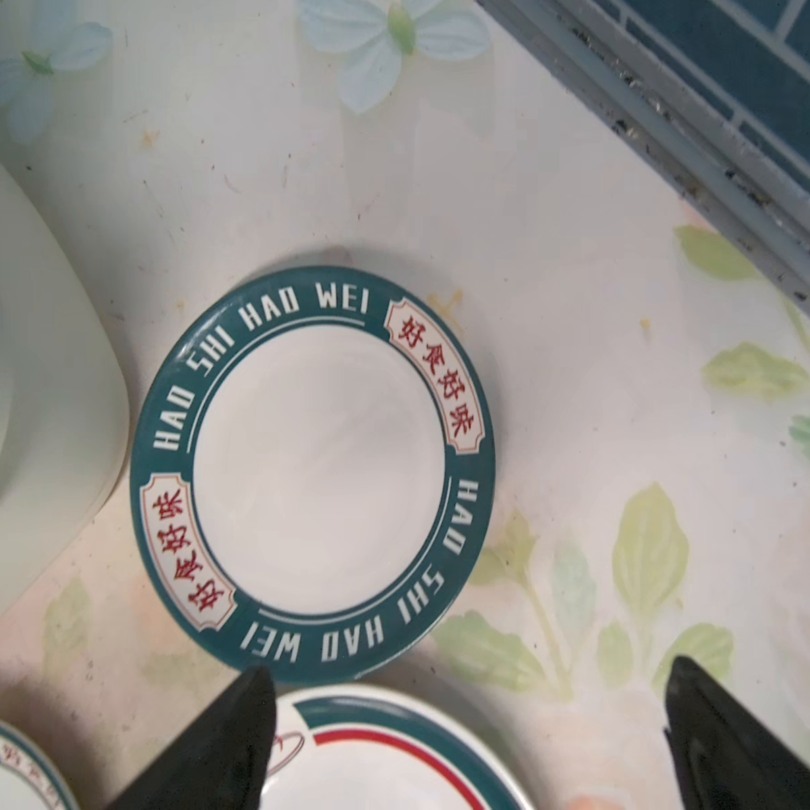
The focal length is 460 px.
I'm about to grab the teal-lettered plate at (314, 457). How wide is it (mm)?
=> About 181 mm across.
